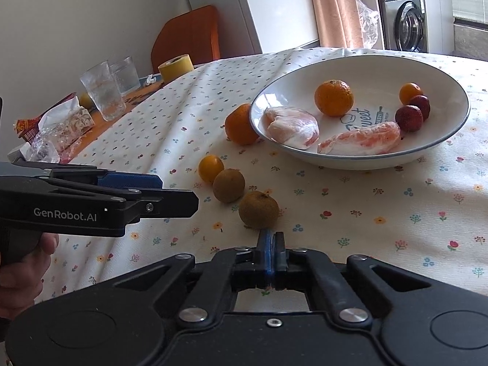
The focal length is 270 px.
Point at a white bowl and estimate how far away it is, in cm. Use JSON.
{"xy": [375, 78], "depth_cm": 29.1}
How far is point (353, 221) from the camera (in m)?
0.174
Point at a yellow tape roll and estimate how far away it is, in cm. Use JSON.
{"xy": [177, 66], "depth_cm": 56.3}
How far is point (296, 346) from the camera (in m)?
0.047
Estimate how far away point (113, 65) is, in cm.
62.3
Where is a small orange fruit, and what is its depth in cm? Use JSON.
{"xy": [334, 98], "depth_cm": 25.5}
